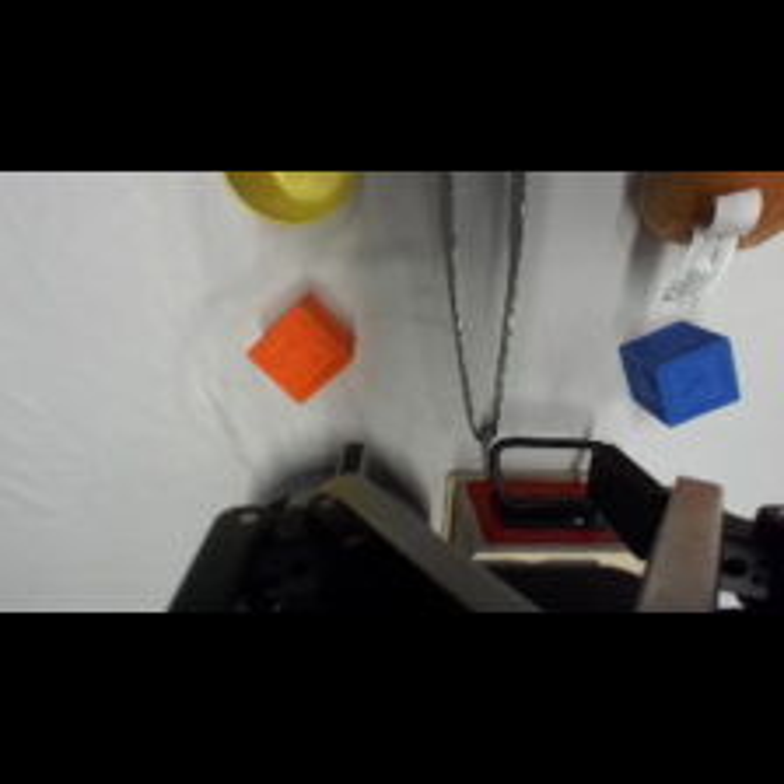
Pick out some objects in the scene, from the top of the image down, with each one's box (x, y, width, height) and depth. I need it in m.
- metal chain: [441, 172, 87, 280], 0.388 m
- orange cube: [248, 294, 106, 108], 0.310 m
- blue cube: [620, 322, 122, 105], 0.326 m

